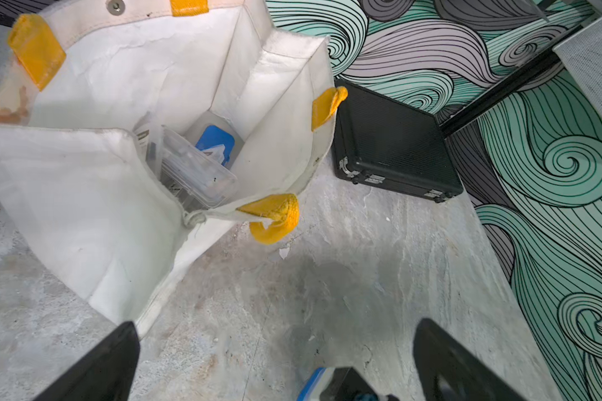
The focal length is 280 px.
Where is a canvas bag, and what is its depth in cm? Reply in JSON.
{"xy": [180, 49], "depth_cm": 31.3}
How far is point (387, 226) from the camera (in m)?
0.546
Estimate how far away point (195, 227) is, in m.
0.184
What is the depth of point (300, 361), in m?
0.367
